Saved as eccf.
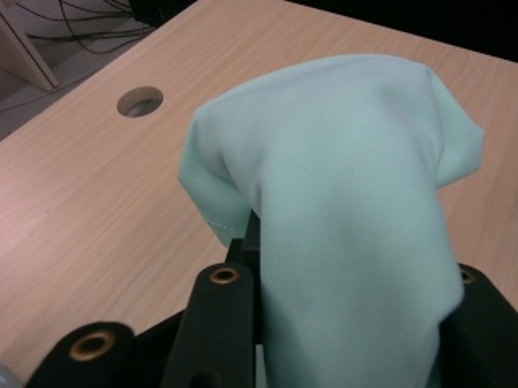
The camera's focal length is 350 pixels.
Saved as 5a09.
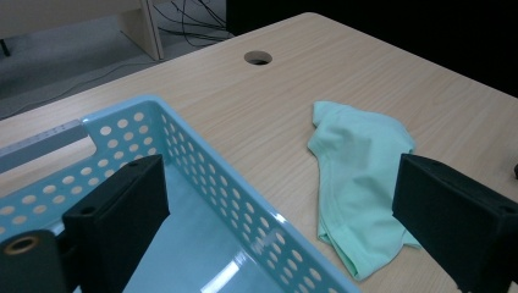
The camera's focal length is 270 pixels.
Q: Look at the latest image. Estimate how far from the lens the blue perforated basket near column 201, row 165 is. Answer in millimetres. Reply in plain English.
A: The blue perforated basket near column 201, row 165 sits 225 millimetres from the camera.
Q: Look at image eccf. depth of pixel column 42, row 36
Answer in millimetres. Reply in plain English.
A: From the look of it, pixel column 42, row 36 is 1795 millimetres from the camera.
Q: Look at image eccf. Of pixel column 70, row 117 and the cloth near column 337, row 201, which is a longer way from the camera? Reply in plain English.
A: Measured from the camera, the farther of pixel column 70, row 117 and the cloth near column 337, row 201 is pixel column 70, row 117.
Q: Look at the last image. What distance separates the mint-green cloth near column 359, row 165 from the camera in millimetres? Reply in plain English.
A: The mint-green cloth near column 359, row 165 appears at a camera distance of 249 millimetres.
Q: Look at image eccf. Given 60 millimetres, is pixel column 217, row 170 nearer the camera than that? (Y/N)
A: N
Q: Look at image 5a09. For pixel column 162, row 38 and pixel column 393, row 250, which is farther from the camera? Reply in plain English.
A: In terms of distance to the camera, between pixel column 162, row 38 and pixel column 393, row 250 the larger belongs to pixel column 162, row 38.
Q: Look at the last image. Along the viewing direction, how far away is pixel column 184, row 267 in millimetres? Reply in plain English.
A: The estimated depth of pixel column 184, row 267 from the camera is 222 millimetres.
